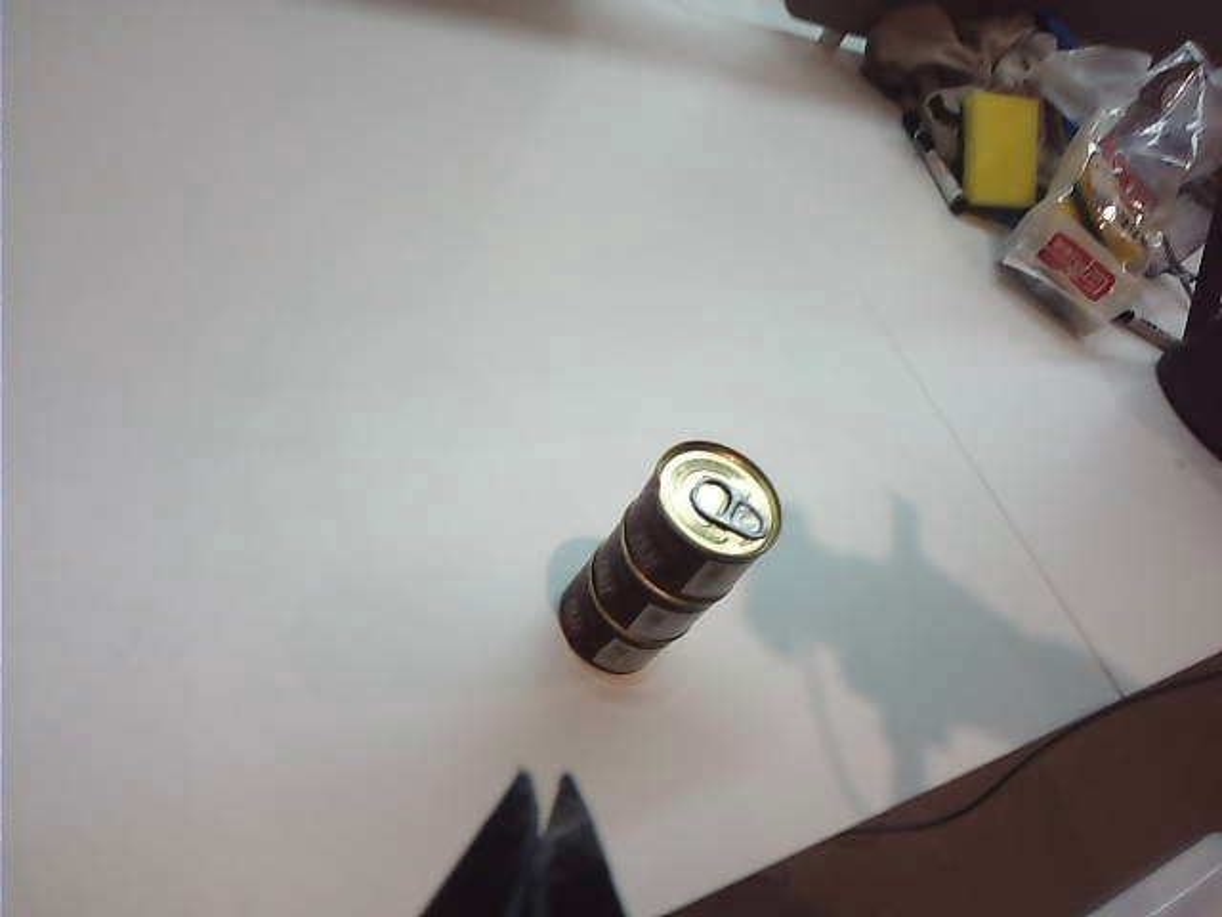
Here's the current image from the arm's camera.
The gold lid is not as close as the yellow sponge to which side edge of the photo, left or right?
right
Which side border of the image, right or left, has less space between it and the yellow sponge?
right
Using a camera frame where z increases straight out from the lens, is the z value of the yellow sponge smaller than that of the gold lid?
no
Using a heat-style depth colormap where near is light and far is dark, would the gold lid or the yellow sponge be the darker patch? Answer the yellow sponge or the gold lid.
the yellow sponge
